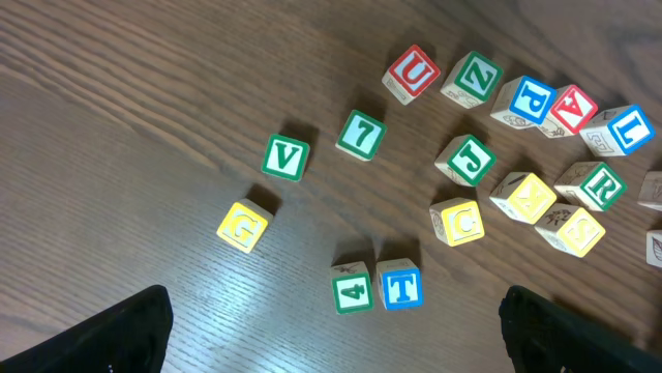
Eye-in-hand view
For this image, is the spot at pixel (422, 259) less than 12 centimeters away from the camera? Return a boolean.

false

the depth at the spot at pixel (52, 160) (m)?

roughly 0.280 meters

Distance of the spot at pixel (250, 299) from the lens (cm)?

roughly 29.2 centimeters

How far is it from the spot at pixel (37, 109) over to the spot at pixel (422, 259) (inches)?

roughly 13.8 inches

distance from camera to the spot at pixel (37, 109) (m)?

roughly 0.278 meters

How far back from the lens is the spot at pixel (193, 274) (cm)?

roughly 29.0 centimeters

